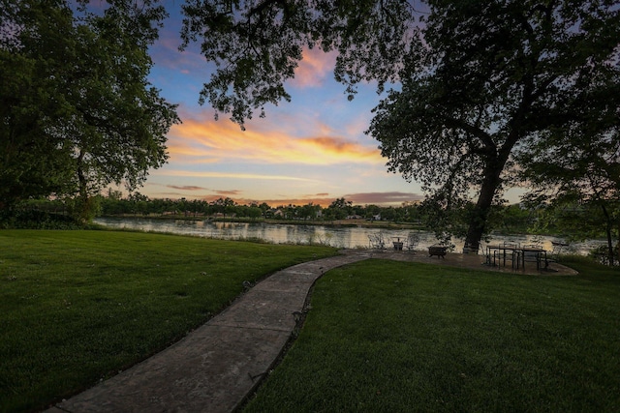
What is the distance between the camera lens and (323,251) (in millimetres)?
14781

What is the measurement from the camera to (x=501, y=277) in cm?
902

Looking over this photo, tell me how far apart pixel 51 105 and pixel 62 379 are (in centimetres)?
482

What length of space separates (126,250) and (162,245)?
2656 millimetres

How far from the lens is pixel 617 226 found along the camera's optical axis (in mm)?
12320

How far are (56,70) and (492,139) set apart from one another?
15971mm

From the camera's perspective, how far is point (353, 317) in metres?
4.92

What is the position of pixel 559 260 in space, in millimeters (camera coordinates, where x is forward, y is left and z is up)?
(13703, -12485, -2715)

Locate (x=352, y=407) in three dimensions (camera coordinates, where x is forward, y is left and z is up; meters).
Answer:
(2.58, -0.40, -1.90)

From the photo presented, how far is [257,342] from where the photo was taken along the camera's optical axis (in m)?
3.83

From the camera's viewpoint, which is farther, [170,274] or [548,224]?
[548,224]

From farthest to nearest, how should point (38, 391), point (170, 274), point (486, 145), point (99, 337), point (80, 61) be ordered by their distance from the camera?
point (486, 145) → point (170, 274) → point (80, 61) → point (99, 337) → point (38, 391)

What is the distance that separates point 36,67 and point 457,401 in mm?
8404

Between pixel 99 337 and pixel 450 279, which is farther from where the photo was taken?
pixel 450 279

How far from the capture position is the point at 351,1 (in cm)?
641

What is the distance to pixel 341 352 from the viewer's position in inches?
143

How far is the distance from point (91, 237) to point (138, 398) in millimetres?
20442

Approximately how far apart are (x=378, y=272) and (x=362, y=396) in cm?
662

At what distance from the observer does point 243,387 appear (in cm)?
278

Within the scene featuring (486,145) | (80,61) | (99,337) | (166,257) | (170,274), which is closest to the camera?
(99,337)

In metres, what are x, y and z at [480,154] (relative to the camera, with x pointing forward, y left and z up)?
(13.39, -8.31, 2.56)

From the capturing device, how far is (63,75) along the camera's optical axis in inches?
213

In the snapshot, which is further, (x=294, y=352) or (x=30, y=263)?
(x=30, y=263)
